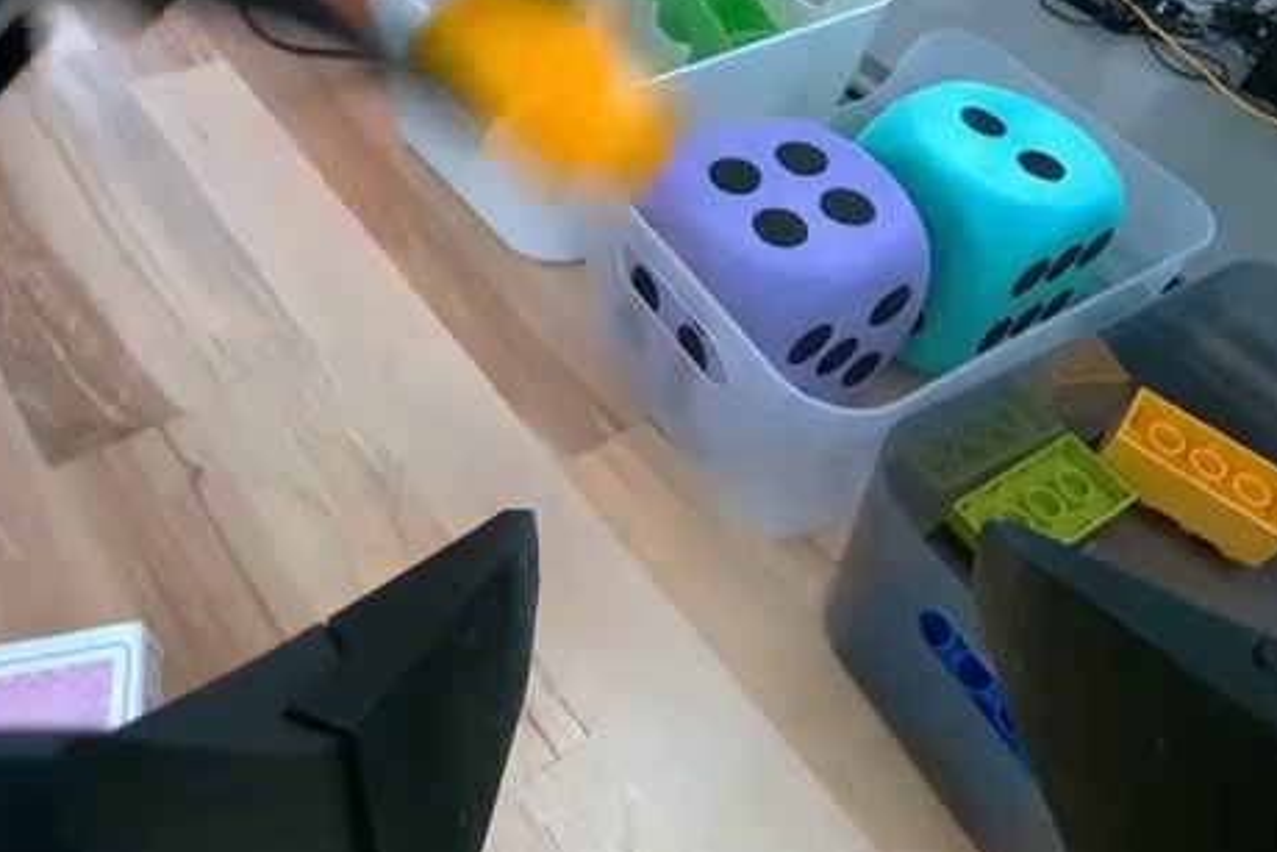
The purple die at column 775, row 209: how wide? Answer: 94 mm.
In terms of depth, which comes first from the camera: the purple die at column 775, row 209 or the pink-backed card deck at column 54, row 684? Answer: The pink-backed card deck.
Tell me the distance between the camera and the yellow brick at column 1203, row 478. Answer: 309 mm.
